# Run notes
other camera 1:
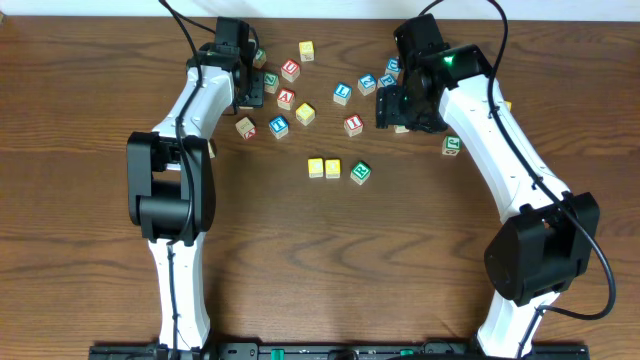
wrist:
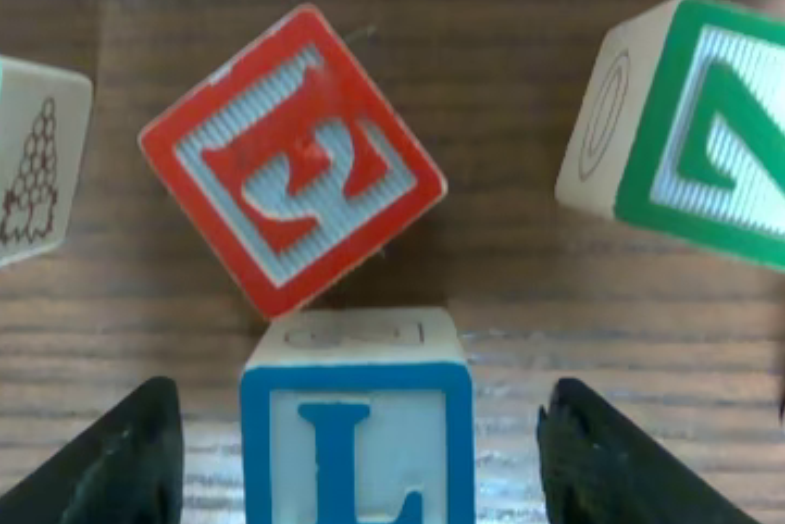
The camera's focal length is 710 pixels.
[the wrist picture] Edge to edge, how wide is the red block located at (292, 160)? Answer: 1.1 inches
